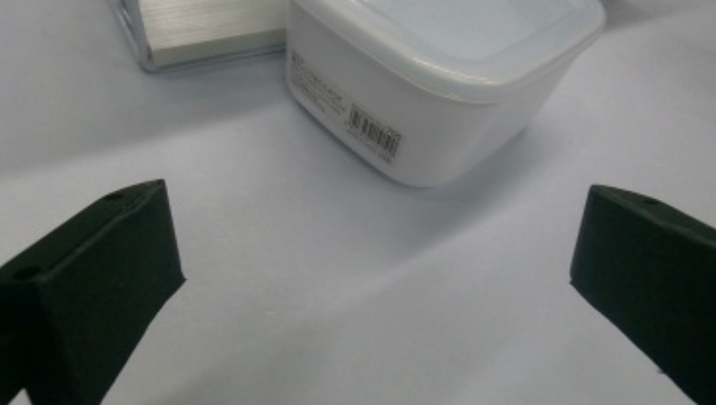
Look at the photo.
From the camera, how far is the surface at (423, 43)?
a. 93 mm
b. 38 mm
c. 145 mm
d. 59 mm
c
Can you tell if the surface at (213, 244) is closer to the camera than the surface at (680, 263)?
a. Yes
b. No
b
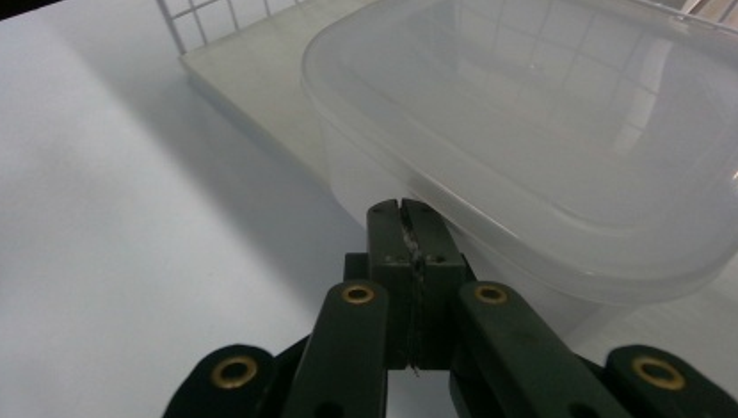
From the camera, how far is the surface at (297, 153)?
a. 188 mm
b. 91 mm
a
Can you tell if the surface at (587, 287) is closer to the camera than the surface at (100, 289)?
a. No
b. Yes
b
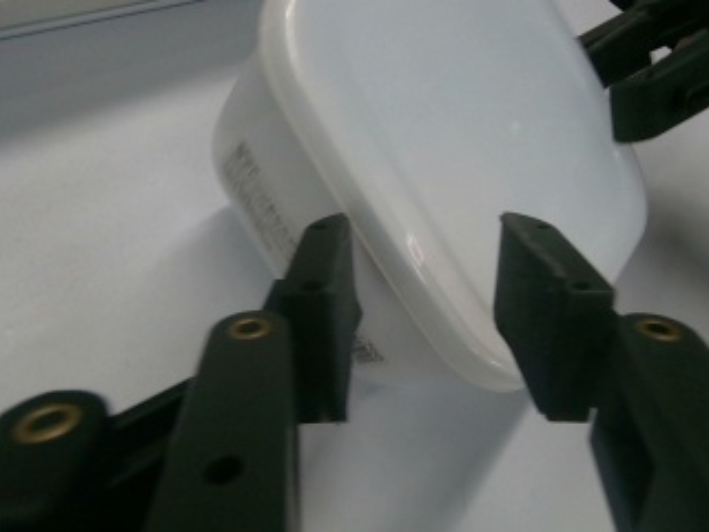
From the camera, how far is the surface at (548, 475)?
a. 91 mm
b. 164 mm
b
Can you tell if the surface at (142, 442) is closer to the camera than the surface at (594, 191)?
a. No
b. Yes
b
